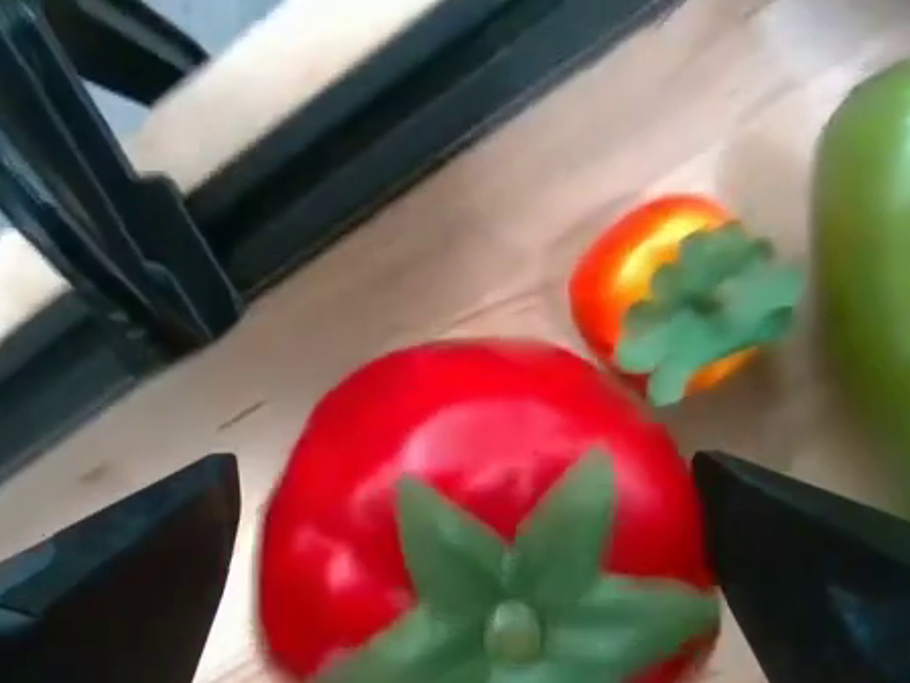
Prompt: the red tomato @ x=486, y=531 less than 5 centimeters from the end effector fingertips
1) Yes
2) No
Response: 1

